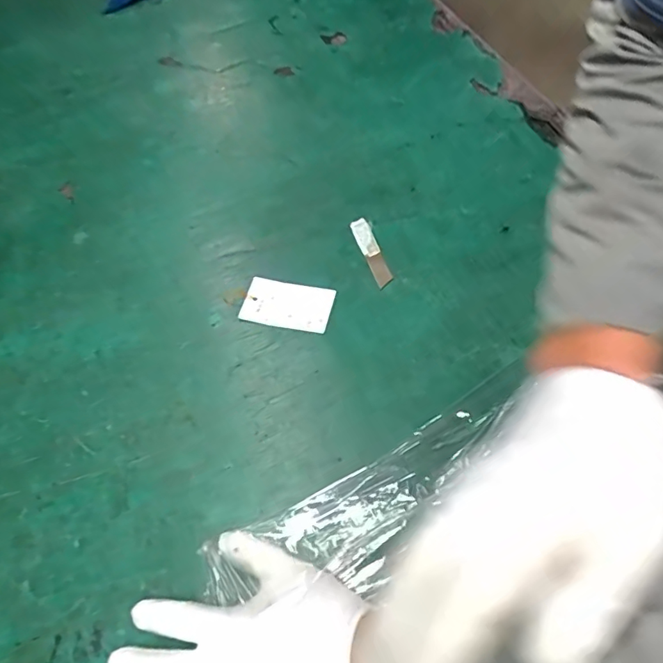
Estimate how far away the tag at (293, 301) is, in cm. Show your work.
Edge pixels: (244, 300), (330, 314)
True size ≈ 9.2 cm
Size in the image = √((330 - 244)² + (314 - 300)²) = 87 px
Focal length ≈ 500 px
Distance = focal length × true size / size in the image = 500 × 9.2 / 87 = 52.9 cm
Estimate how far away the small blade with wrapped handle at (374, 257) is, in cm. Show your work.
Edge pixels: (356, 220), (386, 286)
True size ≈ 8.1 cm
Size in the image = √((386 - 356)² + (286 - 220)²) = 72 px
Distance = focal length × true size / size in the image = 500 × 8.1 / 72 = 56.2 cm
